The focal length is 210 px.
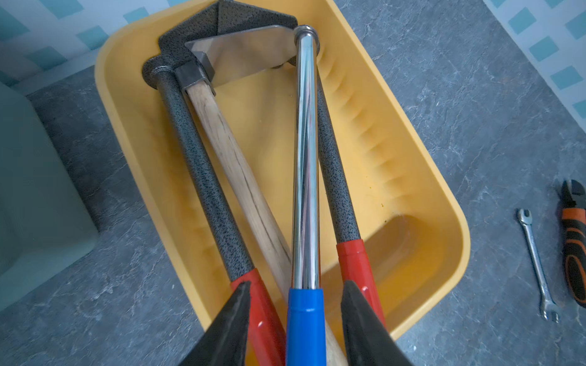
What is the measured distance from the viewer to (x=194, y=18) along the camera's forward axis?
200 millimetres

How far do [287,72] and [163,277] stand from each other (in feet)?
0.92

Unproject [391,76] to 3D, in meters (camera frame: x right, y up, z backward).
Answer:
(0.146, 0.150, -0.309)

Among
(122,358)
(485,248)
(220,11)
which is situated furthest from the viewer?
(485,248)

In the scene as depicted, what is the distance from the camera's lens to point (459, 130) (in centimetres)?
30.7

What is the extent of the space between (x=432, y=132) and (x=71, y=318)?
18.96 inches

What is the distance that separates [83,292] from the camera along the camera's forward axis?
0.731 feet

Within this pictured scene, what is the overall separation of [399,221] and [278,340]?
7.72 inches

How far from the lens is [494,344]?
0.860ft

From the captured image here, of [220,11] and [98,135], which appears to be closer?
[220,11]

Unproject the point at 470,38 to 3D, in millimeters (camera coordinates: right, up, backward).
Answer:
(292, 224, -338)

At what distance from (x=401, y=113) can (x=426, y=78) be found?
157 mm

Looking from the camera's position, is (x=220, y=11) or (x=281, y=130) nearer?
(x=220, y=11)

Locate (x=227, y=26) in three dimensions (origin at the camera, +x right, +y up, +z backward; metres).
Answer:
(-0.065, 0.145, -0.205)

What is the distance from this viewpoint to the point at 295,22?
226 mm

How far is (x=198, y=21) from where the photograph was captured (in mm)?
200

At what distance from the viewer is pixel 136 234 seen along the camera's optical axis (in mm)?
237

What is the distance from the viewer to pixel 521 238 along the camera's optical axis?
0.952 feet

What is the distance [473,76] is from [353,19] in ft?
0.68

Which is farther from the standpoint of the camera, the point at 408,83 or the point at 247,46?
the point at 408,83

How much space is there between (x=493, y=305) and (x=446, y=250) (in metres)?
0.14

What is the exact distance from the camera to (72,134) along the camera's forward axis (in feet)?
0.81

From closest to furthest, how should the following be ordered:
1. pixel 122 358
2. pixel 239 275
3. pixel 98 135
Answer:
pixel 239 275, pixel 122 358, pixel 98 135
